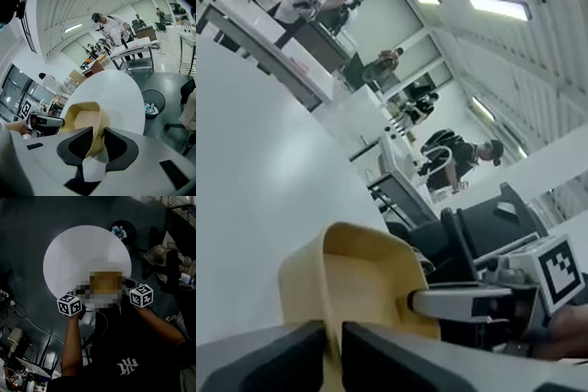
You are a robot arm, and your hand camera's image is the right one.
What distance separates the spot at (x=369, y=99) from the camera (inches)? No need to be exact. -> 141 inches
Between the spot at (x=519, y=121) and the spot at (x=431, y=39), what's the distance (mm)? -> 3086 millimetres
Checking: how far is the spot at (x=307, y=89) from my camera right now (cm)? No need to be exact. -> 94 centimetres
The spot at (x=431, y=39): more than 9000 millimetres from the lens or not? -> nope
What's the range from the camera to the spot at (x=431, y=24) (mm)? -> 5353 millimetres
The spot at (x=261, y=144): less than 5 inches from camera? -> nope
